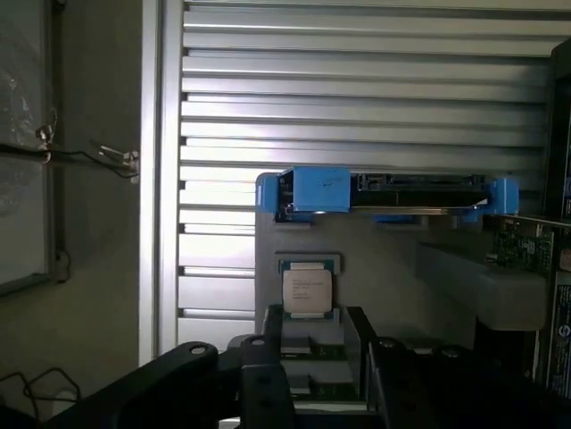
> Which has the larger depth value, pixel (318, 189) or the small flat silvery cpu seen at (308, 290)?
That would be the small flat silvery cpu seen at (308, 290).
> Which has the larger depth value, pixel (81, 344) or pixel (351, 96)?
That would be pixel (81, 344).
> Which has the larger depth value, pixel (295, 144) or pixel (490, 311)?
That would be pixel (295, 144).
